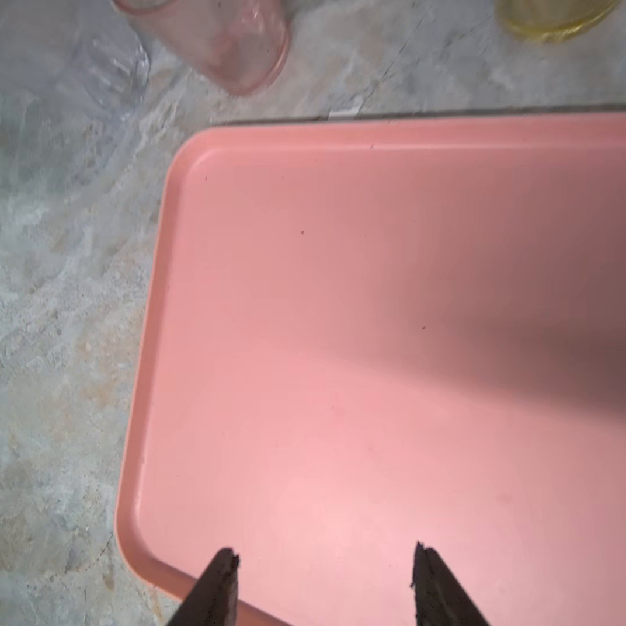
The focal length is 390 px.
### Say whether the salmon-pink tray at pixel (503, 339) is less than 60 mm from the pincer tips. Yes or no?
No

